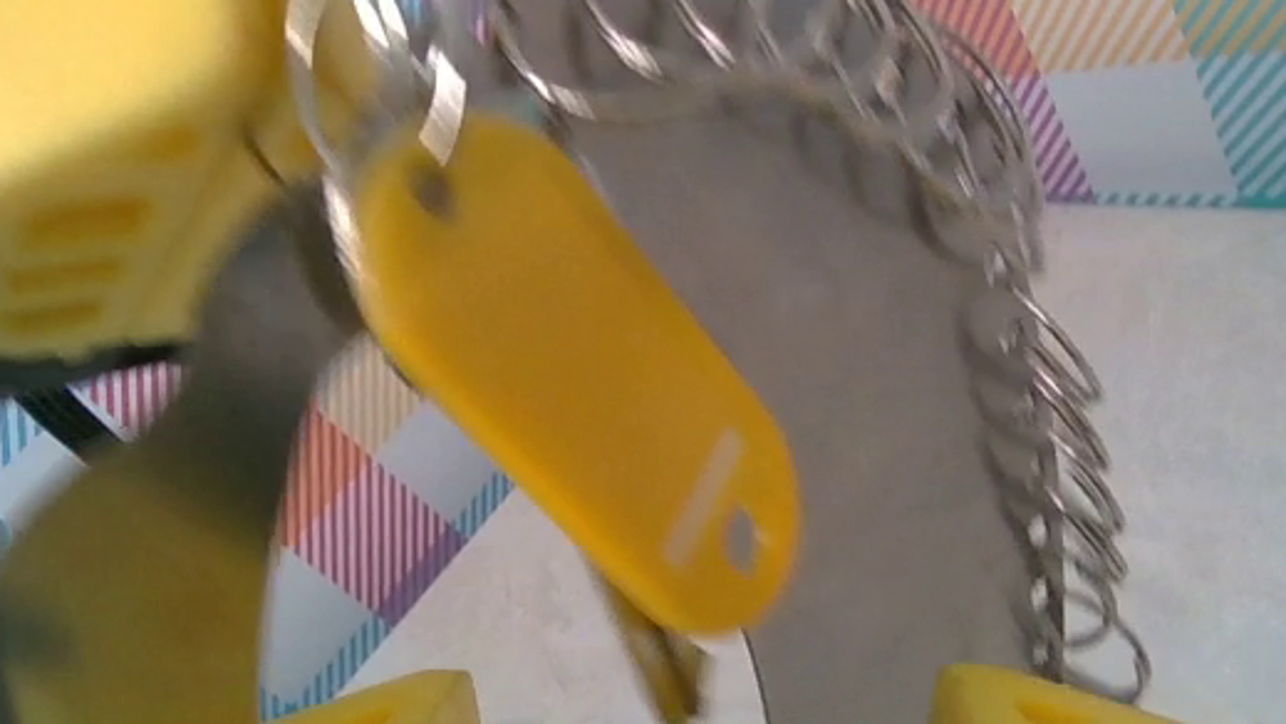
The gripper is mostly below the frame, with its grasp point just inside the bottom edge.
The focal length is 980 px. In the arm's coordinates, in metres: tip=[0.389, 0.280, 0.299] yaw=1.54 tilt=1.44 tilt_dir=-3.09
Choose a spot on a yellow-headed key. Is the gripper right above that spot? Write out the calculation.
Yellow-headed key: pixel (563, 358)
Spot straight below the gripper: (700, 717)
Error right in the image ≈ 0.012 m (as if seen from straight overhead; perspective puts the point's pixel left of the landing spot)
Error up in the image ≈ 0.005 m
Image right, in the arm's axes = (cos(yaw), sin(yaw)) = (cos(1.54), sin(1.54)) = (0.031, 1.000)
Image up, in the arm's axes = (-sin(yaw), cos(yaw)) = (-1.000, 0.031)
Move = error right · image right + error up · image up = 0.012 · (0.031, 1.000) + 0.005 · (-1.000, 0.031) = (-0.005, 0.012) m
Target = tip + move = (0.389, 0.280) + (-0.005, 0.012) = (0.384, 0.292) m
Distance to move = √((-0.005)² + 0.012²) = 0.013 m
Lined up (within 0.02 m)? 0.013 < 0.02, so yes
